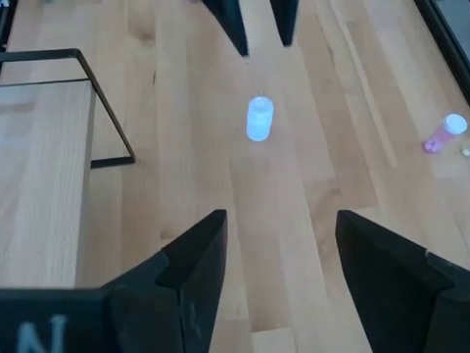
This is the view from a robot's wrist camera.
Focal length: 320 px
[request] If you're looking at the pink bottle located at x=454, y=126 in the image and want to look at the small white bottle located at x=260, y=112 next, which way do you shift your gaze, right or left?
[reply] Left
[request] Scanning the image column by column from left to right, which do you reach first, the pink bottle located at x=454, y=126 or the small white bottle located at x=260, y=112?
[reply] The small white bottle
